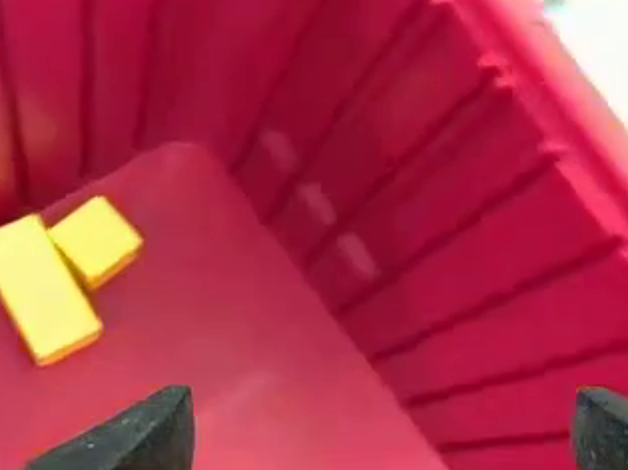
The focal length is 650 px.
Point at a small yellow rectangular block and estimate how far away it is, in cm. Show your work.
Pixel: (30, 277)
Endpoints: (2, 225), (73, 350)
Span in pixels = √((73 - 2)² + (350 - 225)²) = 144 px
Physical span ≈ 6.4 cm
Distance from the camera = focal length · physical span / span in pixels = 650 · 6.4 / 144 = 28.9 cm
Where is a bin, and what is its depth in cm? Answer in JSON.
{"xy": [429, 259], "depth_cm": 27.5}
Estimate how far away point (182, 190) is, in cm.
34.7
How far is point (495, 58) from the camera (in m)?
0.20
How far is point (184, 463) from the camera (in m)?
0.10
